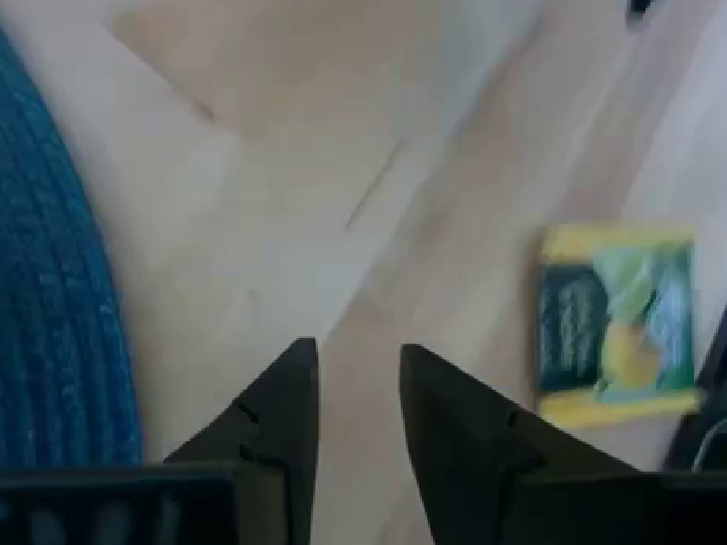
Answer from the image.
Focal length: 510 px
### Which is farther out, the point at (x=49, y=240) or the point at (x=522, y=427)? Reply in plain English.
The point at (x=49, y=240) is further away.

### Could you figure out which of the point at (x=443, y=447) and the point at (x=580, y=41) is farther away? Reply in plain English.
Probably the point at (x=580, y=41).

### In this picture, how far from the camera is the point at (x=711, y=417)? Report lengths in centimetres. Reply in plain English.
20 cm, roughly.

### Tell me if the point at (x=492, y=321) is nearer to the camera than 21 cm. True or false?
True.

